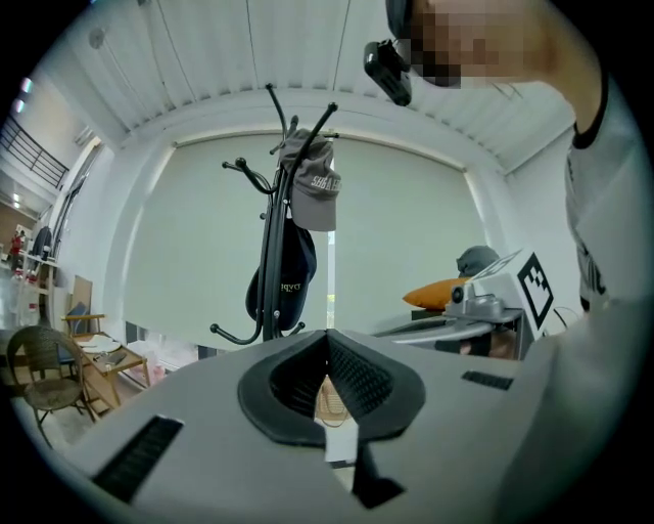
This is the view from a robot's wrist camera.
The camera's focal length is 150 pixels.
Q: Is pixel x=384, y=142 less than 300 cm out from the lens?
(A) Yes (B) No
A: (A) Yes
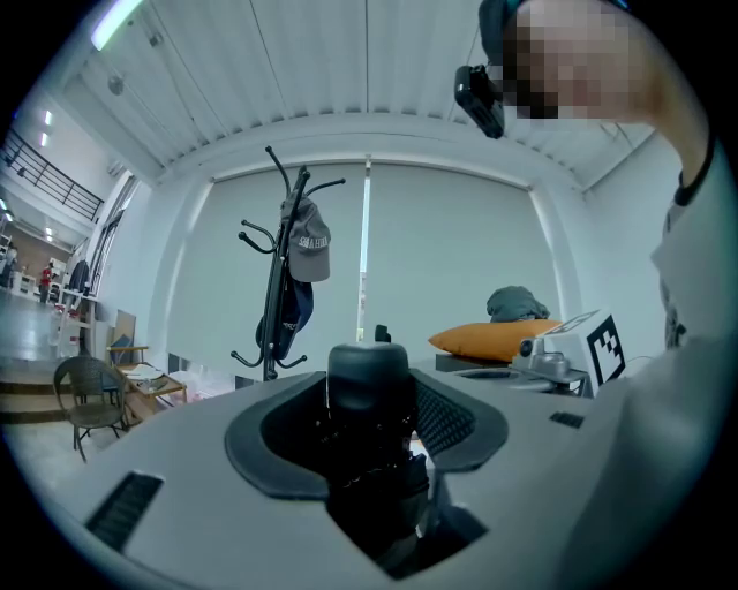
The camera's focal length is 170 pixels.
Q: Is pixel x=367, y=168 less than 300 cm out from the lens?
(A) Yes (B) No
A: (A) Yes
